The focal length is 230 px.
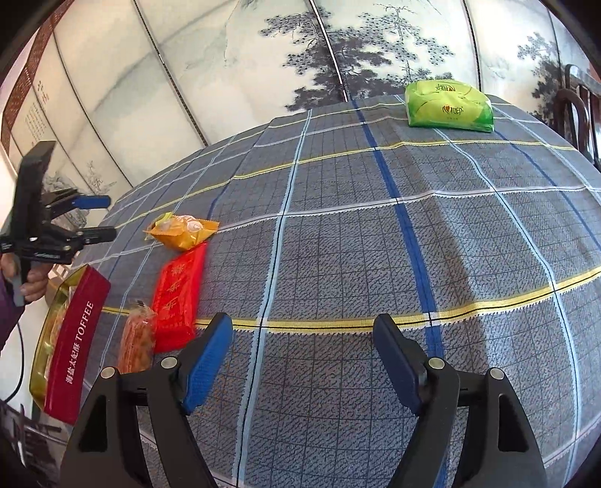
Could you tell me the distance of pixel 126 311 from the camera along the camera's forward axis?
0.679 feet

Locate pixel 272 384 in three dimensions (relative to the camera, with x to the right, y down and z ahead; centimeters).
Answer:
(-1.7, 7.5, 11.8)

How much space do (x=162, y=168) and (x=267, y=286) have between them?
0.900 meters

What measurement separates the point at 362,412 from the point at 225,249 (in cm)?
17.9

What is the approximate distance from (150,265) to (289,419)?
248 millimetres

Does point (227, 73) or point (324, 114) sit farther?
point (227, 73)

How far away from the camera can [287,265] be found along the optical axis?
174 millimetres

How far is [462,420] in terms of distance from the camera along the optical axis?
70mm

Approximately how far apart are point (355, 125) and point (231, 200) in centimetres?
22.9

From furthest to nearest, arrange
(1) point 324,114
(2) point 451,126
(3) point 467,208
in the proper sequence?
(1) point 324,114, (2) point 451,126, (3) point 467,208

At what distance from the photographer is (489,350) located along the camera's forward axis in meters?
0.085

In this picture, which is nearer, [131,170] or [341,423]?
[341,423]

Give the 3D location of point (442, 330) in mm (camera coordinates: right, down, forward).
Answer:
(78, 42, 105)

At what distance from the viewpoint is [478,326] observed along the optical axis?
0.095 metres

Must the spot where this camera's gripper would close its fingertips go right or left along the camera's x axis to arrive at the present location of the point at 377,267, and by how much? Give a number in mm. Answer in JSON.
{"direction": "right", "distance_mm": 49}

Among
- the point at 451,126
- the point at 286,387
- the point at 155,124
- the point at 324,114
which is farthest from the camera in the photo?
the point at 155,124

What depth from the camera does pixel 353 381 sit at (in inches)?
4.18

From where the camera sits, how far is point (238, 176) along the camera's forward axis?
318mm

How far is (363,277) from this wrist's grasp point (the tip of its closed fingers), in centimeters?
4.8

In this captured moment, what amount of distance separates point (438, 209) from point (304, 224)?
114 millimetres

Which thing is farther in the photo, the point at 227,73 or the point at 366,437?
the point at 227,73

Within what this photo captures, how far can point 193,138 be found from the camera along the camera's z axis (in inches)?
26.76

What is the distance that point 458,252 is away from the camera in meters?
0.129

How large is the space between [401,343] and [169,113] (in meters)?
0.889

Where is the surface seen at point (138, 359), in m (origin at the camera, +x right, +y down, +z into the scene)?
(-0.124, 0.080, 0.131)

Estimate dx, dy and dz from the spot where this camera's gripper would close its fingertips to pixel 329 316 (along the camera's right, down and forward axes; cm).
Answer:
(1.6, 0.1, 0.7)

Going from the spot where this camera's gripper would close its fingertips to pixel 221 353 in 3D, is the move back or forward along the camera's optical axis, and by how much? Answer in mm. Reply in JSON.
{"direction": "back", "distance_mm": 37}
